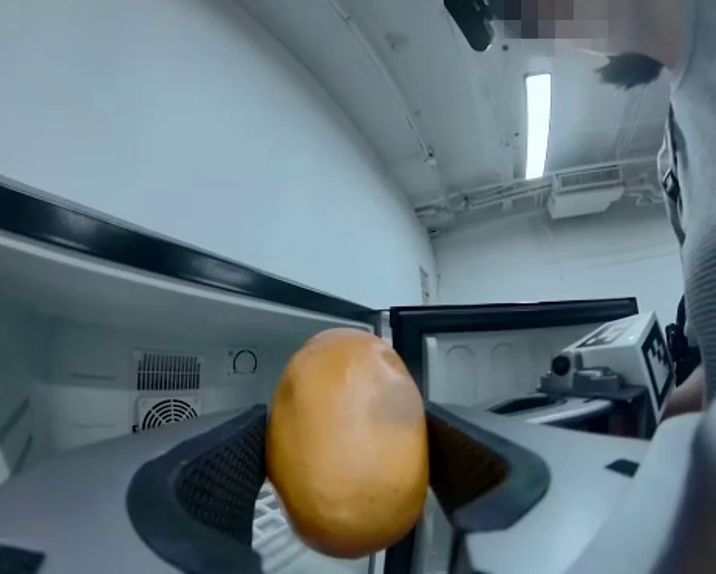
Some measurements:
### Say the depth of the round orange food seen at (347, 443). Tell me briefly.
It's about 7.7 cm away.

### Guess how far point (472, 387) is from the lens. Tell me briefly.
I'd say 27.3 cm.

### Of point (204, 222) and point (443, 333), which one is farther from the camera? Tell me briefly.
Point (204, 222).

### How far would I have to move to get from point (508, 98) to the round orange food seen at (347, 443) in a straight line? Tell me briefly.
Roughly 279.6 cm.

### What's the z-distance of point (178, 175) from the camera? Tell me briefly.
It's 64.7 cm away.

### Relative to point (135, 344), how far back does point (508, 98) sit? Tell me briefly.
142.4 cm.

